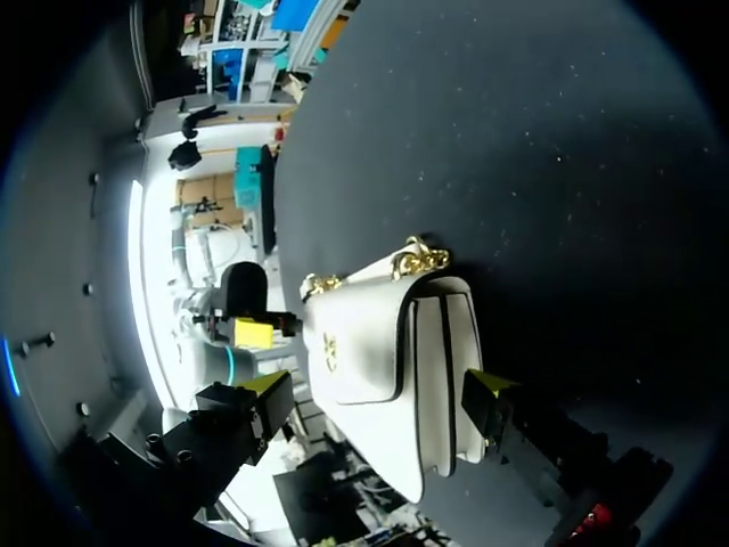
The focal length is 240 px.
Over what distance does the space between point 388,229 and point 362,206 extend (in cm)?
4.8

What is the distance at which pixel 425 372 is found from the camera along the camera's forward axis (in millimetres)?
112

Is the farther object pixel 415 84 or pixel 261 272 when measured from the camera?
pixel 261 272

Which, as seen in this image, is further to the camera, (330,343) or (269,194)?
(269,194)

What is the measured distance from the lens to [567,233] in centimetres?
7.6

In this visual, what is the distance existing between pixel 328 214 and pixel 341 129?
0.112 m

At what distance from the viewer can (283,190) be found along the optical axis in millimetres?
580

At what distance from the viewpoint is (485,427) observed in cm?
7.6

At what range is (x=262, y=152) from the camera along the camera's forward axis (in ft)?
3.877

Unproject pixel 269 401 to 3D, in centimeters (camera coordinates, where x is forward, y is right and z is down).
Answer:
(7.9, -4.2, 4.6)

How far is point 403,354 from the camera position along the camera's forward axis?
11.3 cm

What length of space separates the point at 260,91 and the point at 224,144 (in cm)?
90.6

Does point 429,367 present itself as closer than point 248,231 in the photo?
Yes

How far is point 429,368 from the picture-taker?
0.112 m

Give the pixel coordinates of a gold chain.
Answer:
(416,260)

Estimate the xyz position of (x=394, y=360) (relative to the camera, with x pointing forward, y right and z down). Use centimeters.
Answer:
(11.1, 0.8, 3.7)

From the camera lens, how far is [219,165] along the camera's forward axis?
242.9cm

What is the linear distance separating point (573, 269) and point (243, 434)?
0.454ft
